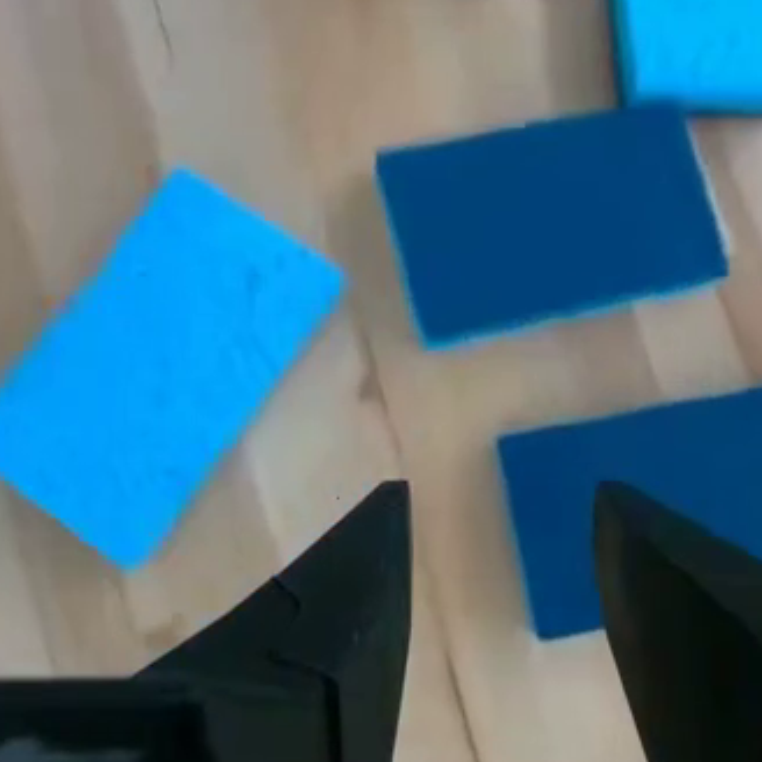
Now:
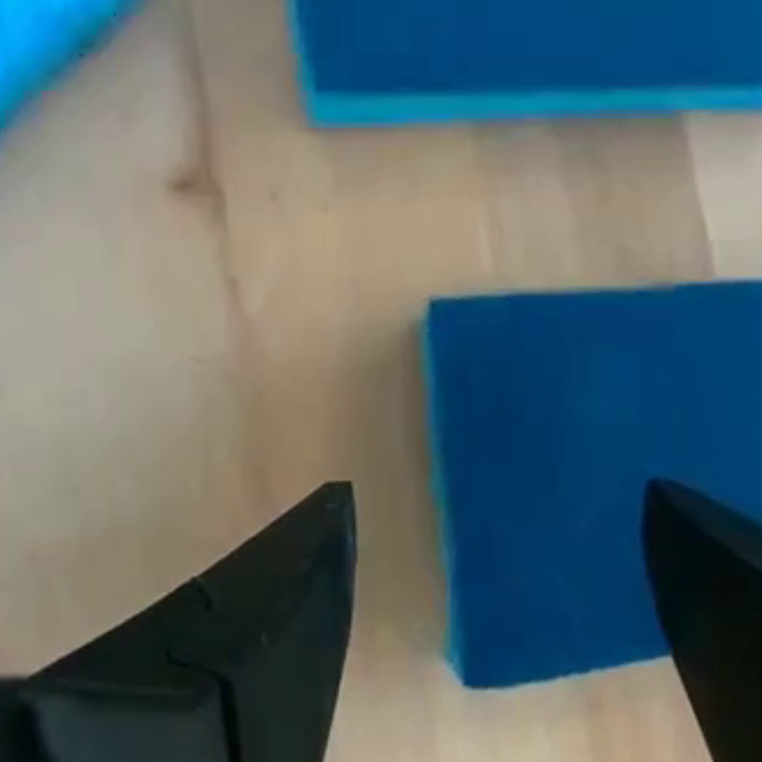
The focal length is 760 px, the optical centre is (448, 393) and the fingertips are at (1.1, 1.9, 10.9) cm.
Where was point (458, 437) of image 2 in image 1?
[522, 513]
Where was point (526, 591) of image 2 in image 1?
[568, 586]
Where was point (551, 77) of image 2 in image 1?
[550, 307]
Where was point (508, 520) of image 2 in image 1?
[554, 551]
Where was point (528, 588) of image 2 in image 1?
[569, 584]
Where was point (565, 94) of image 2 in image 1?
[558, 310]
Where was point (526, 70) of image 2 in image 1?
[536, 306]
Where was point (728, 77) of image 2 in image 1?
[651, 286]
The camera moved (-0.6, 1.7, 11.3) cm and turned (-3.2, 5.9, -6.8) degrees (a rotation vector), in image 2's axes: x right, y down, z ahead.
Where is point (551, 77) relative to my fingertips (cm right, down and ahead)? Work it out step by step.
Same point in image 1: (550, 307)
Lens distortion: small
Corrected for the turn = (550, 307) rotated by (3.2, -5.9, 6.8) degrees = (484, 273)
Shift in y = 273 - 77 = 196 px
Pixels from centre = 273 - 393 = -120 px
Depth = (focal length · move down - pixels from centre · move ahead) / shift = (760 · 1.7 - (-120) · 11.3) / 196 = (1292 - (-1356)) / 196 = 2648 / 196 = 13.5 cm
Right of the camera = (x - centre x) · depth / focal length = (551 - 448) · 13.5 / 760 = 1.8 cm
Down from the camera = (y - centre y) · depth / focal length = (77 - 393) · 13.5 / 760 = -5.6 cm
From the fingertips = (right, down, depth) - fingertips = (1.8, -5.6, 13.5) - (1.1, 1.9, 10.9) = (0.7, -7.5, 2.6) cm
If I closed now, would that point be between the fingertips? no
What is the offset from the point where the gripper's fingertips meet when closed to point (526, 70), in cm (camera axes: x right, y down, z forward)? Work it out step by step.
Same point in image 1: (536, 306)
Lens distortion: small
Corrected for the turn = (536, 306) rotated by (3.2, -5.9, 6.8) degrees = (470, 270)
Shift in y = 270 - 70 = 200 px
Pixels from centre = 270 - 393 = -123 px
Depth = (focal length · move down - pixels from centre · move ahead) / shift = (760 · 1.7 - (-123) · 11.3) / 200 = (1292 - (-1389.9)) / 200 = 2681.9 / 200 = 13.4 cm
Right of the camera = (x - centre x) · depth / focal length = (526 - 448) · 13.4 / 760 = 1.4 cm
Down from the camera = (y - centre y) · depth / focal length = (70 - 393) · 13.4 / 760 = -5.7 cm
From the fingertips = (right, down, depth) - fingertips = (1.4, -5.7, 13.4) - (1.1, 1.9, 10.9) = (0.3, -7.6, 2.5) cm
If I closed now, would that point be between the fingertips? no
